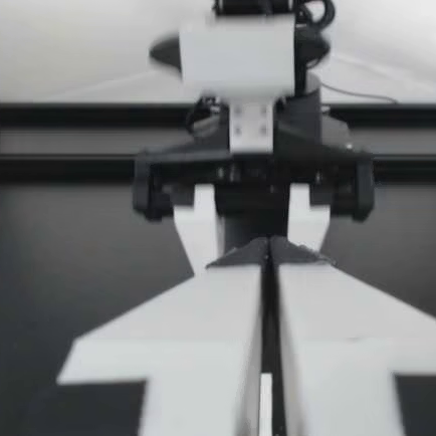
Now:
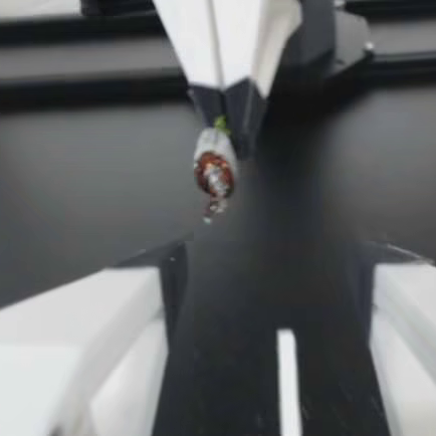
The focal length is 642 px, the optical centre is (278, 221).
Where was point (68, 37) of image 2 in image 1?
[84, 123]
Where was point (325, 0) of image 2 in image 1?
[314, 106]
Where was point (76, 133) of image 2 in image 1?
[91, 205]
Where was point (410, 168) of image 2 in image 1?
[383, 250]
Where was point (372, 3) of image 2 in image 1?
[353, 111]
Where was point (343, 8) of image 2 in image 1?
[328, 113]
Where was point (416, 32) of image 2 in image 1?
[392, 137]
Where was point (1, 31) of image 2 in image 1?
[24, 114]
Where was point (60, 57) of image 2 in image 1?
[77, 140]
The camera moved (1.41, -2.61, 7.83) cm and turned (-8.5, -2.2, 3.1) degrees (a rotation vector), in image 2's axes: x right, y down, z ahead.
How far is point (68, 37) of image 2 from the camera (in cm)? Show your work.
In image 1: (84, 123)
Lens distortion: small
Without the rotation = (84, 123) rotated by (8.5, 2.2, -3.1) degrees = (97, 35)
Parallax in x = 97 - 68 = 29 px
Pixels from centre = 97 - 278 = -181 px
Depth = (focal length * move right - pixels from centre * move ahead) / parallax = (642 * 1.41 - (-181) * 7.83) / 29 = (905.22 - (-1417.23)) / 29 = 2322.45 / 29 = 80.1 cm
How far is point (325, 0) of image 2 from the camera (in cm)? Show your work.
In image 1: (314, 106)
Lens distortion: small
Without the rotation = (314, 106) rotated by (8.5, 2.2, -3.1) degrees = (332, 1)
Parallax in x = 332 - 325 = 7 px, too small to triangulate
Depth by eye ~ 63.2 cm
